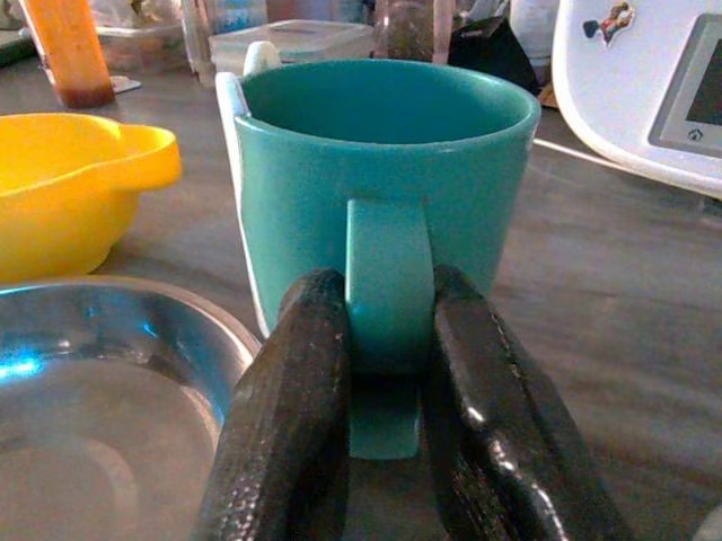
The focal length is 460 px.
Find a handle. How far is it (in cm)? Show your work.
Position in the image: (389, 269)
Edges: (352, 329), (431, 329)
Span in pixels = 431 - 352 = 79 px
Physical span ≈ 1.3 cm
Depth = focal length * physical span / span in pixels = 460 * 1.3 / 79 = 7.6 cm
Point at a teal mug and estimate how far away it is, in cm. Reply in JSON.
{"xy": [377, 169], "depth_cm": 8.8}
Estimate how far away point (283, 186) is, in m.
0.099
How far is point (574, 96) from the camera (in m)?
0.287
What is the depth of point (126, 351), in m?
0.159
